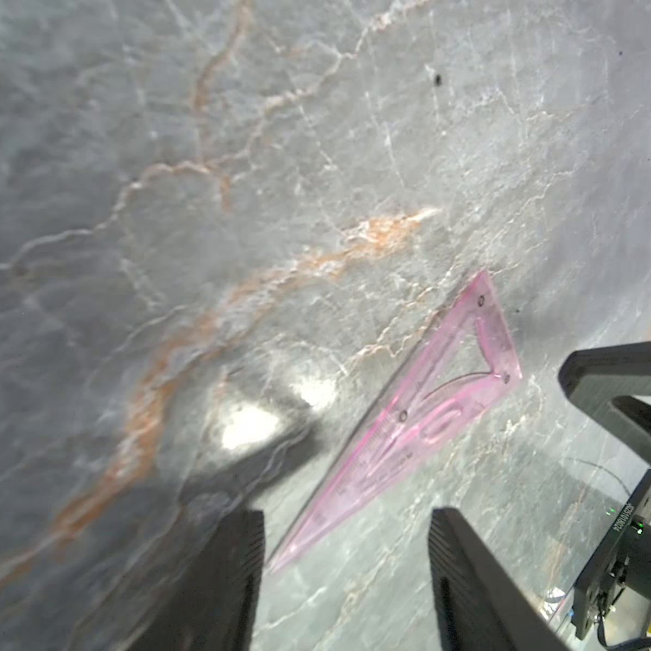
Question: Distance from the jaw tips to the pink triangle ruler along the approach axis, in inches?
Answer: 2 inches

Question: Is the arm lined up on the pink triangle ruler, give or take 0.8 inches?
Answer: no

